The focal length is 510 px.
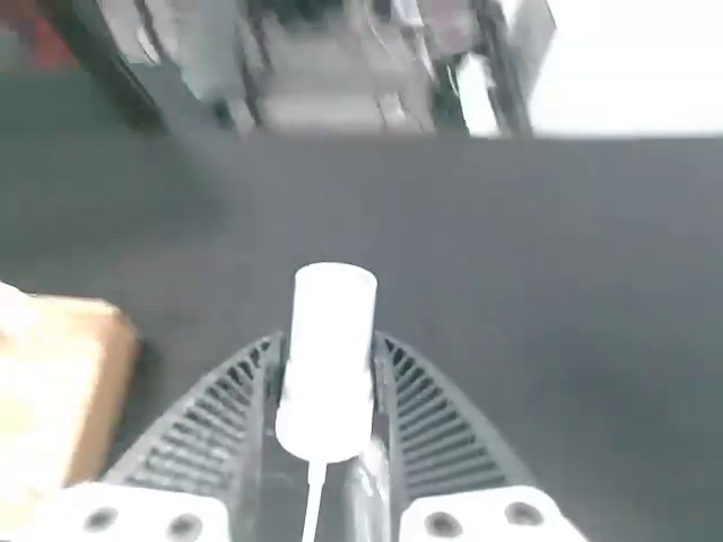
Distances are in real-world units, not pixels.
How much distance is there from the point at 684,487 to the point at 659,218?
21.2 cm

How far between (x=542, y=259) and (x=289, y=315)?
0.689ft

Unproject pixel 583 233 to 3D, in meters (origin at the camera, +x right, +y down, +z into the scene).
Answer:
(0.190, -0.029, 0.428)

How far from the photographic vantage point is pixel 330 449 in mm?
115

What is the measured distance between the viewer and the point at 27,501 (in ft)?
1.152

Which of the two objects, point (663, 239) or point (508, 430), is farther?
point (663, 239)

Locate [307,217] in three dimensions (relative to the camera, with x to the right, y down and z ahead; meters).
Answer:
(-0.041, -0.044, 0.447)

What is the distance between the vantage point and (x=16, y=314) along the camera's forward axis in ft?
1.319

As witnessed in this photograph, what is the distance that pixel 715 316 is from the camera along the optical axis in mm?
389

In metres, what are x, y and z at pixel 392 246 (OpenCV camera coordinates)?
(0.032, -0.018, 0.430)

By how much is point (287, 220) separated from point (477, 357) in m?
0.196

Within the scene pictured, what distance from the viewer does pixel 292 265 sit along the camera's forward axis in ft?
1.395

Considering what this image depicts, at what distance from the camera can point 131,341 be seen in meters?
0.395

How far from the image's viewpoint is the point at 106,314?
37.3 centimetres

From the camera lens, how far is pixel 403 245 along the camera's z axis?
430mm

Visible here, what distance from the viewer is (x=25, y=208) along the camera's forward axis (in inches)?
18.36

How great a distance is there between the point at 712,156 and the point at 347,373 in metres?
0.487

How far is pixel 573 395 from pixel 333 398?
12.04 inches

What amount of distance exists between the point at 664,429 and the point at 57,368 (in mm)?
445

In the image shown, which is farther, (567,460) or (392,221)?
(392,221)

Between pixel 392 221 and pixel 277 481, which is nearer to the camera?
pixel 277 481
